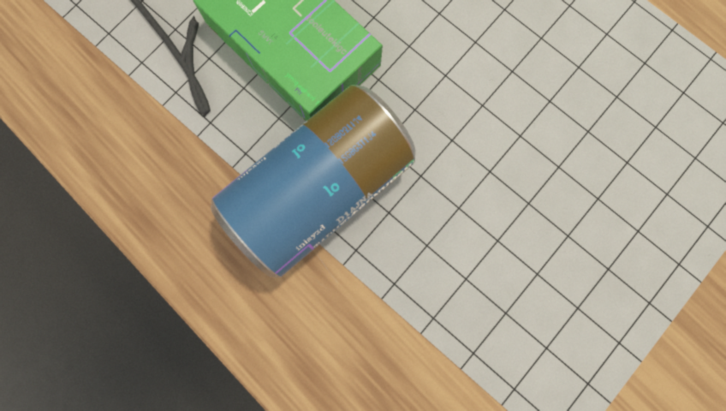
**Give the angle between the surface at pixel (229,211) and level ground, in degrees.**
21 deg.

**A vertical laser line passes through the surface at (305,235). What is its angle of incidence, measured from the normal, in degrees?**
53 deg.

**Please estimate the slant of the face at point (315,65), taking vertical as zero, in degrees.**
90 deg.

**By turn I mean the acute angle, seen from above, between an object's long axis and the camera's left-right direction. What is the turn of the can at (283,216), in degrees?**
41 deg.

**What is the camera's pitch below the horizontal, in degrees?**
81 deg.

